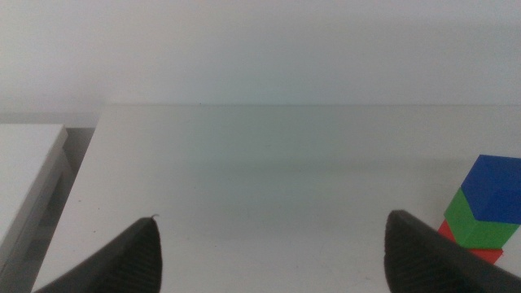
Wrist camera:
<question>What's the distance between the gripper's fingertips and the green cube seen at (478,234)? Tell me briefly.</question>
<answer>My estimate: 0.373 metres.</answer>
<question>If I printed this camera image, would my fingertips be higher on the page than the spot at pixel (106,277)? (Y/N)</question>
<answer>Y.</answer>
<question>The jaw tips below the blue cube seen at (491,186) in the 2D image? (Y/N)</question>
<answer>Y.</answer>
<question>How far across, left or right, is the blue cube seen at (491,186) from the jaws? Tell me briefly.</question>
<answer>Something like 0.226 metres right.</answer>
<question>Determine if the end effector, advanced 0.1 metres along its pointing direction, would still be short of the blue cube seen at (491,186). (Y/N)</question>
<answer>Y.</answer>
